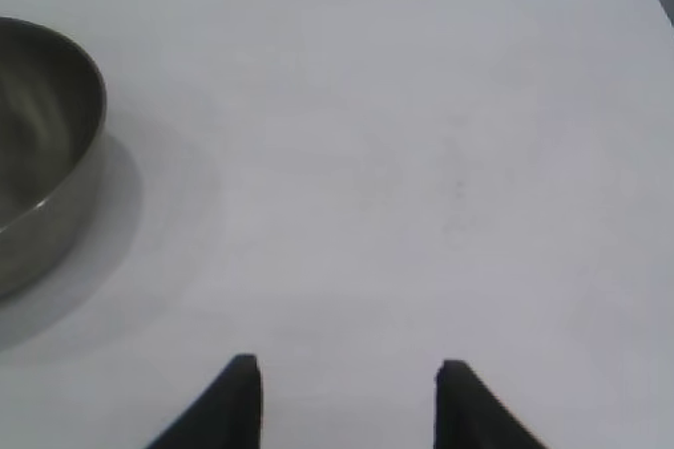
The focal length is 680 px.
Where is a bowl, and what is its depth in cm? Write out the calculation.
Pixel: (4, 177)
Endpoints: (17, 19), (17, 292)
Size in pixels = 292 - 19 = 273 px
True size ≈ 10.5 cm
Distance from the camera = focal length · true size / size in pixels = 680 · 10.5 / 273 = 26.2 cm
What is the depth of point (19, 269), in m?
0.23
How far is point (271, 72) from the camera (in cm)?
34.7
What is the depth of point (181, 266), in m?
0.27
